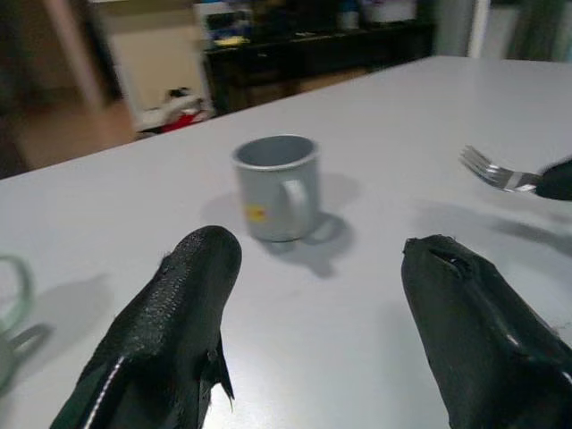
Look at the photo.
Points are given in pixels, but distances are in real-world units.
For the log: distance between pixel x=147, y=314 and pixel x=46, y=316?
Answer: About 11.3 in apart.
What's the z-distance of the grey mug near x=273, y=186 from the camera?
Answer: Close to 12.0 in.
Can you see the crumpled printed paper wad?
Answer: No.
